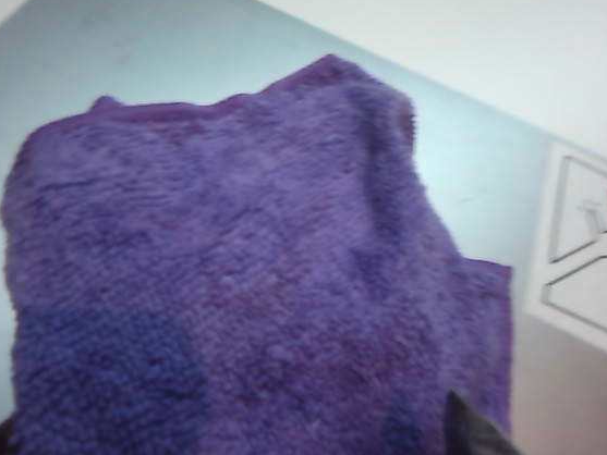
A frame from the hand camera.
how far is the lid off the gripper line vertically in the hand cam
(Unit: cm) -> 4.3 cm up
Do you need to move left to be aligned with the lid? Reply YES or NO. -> YES
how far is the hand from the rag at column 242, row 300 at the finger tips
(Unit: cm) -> 2.7 cm
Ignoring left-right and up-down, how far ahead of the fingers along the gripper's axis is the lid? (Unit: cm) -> 14.8 cm
